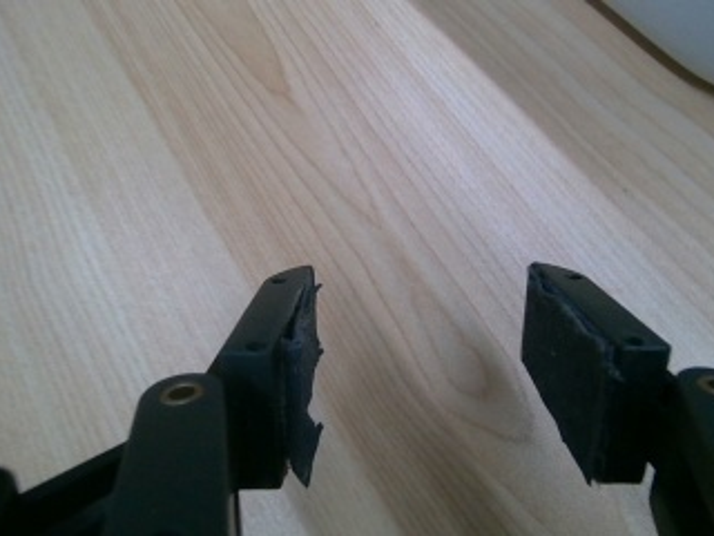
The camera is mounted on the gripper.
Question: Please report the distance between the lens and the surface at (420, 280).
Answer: 5.0 inches.

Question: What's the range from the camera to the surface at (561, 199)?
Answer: 5.1 inches.

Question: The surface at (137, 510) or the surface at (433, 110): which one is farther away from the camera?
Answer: The surface at (433, 110).

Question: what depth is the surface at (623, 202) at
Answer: 5.1 inches.

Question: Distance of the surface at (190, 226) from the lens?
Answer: 5.5 inches.

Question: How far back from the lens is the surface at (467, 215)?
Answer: 5.2 inches.

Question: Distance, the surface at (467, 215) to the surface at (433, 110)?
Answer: 1.4 inches.

